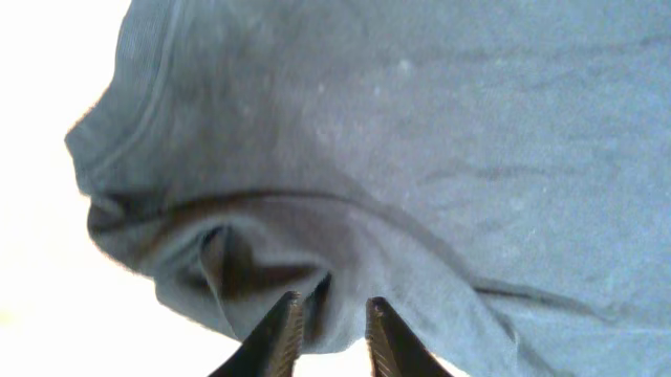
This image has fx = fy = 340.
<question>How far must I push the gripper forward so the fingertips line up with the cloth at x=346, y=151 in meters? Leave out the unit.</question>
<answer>0.106</answer>
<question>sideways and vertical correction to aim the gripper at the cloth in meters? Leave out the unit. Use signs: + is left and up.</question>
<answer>[-0.006, 0.009]</answer>
